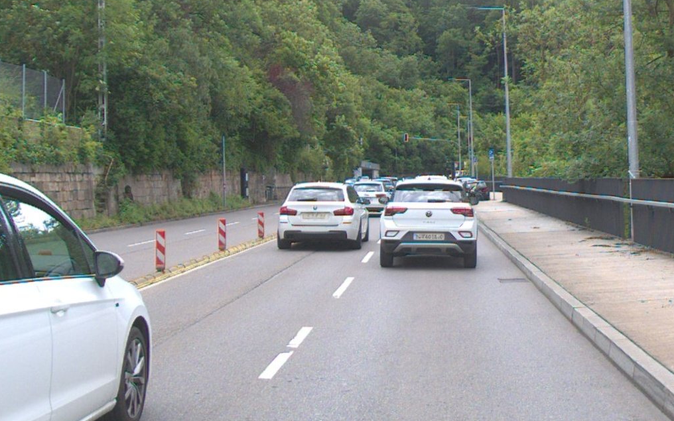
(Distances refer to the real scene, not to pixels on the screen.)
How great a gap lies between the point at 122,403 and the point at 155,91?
35.5 meters

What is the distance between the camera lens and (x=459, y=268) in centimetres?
1926

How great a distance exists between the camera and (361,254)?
22.7 metres

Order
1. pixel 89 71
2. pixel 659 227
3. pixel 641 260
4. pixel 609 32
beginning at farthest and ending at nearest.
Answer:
pixel 89 71, pixel 609 32, pixel 659 227, pixel 641 260

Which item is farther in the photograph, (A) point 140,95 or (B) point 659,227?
(A) point 140,95

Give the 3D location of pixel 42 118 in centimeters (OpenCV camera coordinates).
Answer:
(-996, -300, 3736)

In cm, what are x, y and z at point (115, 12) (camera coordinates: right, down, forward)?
(-806, -691, 3980)

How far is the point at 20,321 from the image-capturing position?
16.0 feet

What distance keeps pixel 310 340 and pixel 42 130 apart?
24.5m

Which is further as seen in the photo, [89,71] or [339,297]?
[89,71]

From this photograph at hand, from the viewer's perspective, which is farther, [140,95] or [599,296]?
[140,95]

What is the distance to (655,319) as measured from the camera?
10703mm

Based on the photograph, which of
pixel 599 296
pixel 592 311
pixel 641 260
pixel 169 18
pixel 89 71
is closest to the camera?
pixel 592 311

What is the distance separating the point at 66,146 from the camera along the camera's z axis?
115 feet

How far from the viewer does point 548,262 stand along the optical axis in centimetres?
1835

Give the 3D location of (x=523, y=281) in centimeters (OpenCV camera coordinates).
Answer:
(299, 109, 1704)

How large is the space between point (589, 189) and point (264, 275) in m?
13.3

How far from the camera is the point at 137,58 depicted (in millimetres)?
41932

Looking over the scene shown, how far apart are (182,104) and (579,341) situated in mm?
38917

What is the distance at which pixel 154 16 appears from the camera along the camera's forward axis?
51287 mm

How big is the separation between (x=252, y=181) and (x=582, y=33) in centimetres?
4153

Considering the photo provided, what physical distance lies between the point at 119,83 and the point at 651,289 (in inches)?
1265

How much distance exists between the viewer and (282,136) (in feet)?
223
